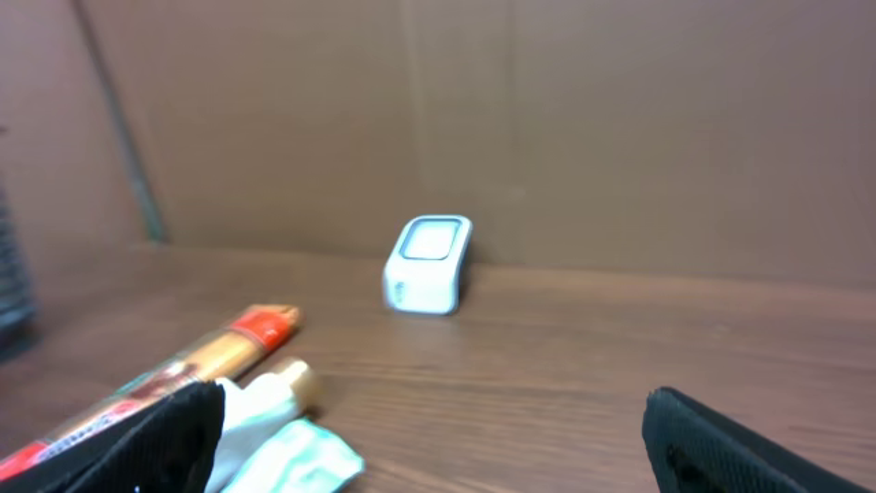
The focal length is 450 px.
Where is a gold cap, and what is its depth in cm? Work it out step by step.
Pixel: (293, 370)
Endpoints: (283, 360), (316, 403)
Apparent size = sqrt((316 - 283)**2 + (403 - 360)**2) = 54 px
True size ~ 4.8 cm
Depth = focal length * true size / apparent size = 450 * 4.8 / 54 = 40.0 cm
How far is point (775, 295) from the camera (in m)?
0.51
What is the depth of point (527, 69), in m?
0.57
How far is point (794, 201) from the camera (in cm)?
50.6
